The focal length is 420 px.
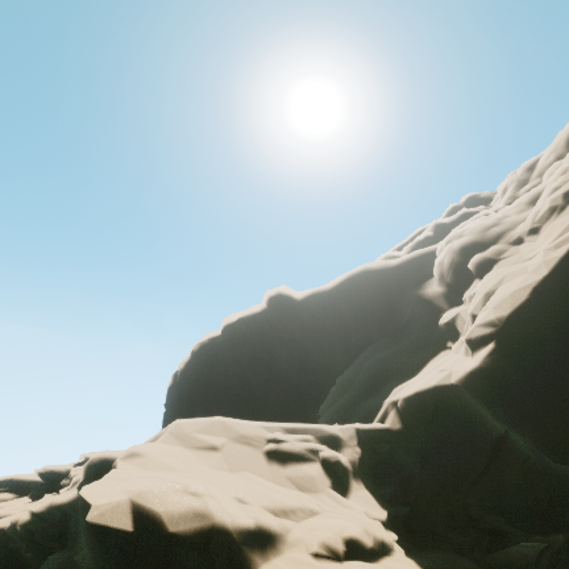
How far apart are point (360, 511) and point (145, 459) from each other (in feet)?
18.5

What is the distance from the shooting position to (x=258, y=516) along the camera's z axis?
728 cm

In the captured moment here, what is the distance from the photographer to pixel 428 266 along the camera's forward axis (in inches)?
1167

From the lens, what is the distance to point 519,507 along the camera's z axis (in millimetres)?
10796

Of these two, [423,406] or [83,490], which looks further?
[423,406]

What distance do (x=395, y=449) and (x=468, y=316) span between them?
6579mm

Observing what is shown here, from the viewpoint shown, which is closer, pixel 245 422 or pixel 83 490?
pixel 83 490

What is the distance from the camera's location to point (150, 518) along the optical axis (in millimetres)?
5530

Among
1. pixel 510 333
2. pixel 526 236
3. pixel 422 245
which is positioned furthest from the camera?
pixel 422 245

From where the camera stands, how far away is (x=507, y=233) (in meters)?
21.0

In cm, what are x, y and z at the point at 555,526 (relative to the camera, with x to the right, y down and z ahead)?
(692, 616, 1048)

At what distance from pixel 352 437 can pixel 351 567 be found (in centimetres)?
731

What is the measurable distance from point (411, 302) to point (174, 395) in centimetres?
2099

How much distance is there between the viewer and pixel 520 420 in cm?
1106

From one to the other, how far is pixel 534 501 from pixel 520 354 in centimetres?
394

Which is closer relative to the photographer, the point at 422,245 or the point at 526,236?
the point at 526,236

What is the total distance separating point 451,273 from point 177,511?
20.2 metres

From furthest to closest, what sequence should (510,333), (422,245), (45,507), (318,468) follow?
(422,245)
(510,333)
(318,468)
(45,507)

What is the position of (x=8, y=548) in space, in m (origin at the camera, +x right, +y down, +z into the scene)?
(-6.54, 6.30, 10.69)

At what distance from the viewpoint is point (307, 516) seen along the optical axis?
29.6 feet

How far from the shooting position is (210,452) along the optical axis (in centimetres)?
986

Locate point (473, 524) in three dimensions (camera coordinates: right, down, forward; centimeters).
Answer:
(524, 663, 1150)

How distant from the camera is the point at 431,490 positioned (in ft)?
41.8
